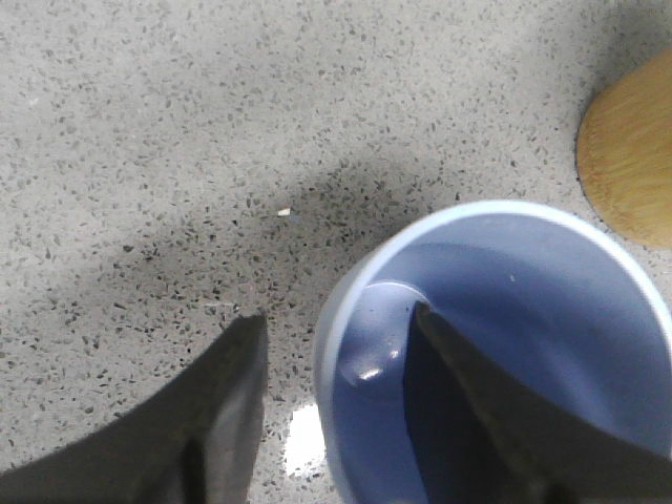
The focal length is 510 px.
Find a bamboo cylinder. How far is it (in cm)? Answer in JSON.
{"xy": [624, 142], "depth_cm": 19.7}
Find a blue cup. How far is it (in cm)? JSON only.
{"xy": [557, 303], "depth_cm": 13.5}
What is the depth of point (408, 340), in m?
0.118
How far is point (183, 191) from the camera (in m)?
0.203
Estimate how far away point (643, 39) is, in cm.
23.9
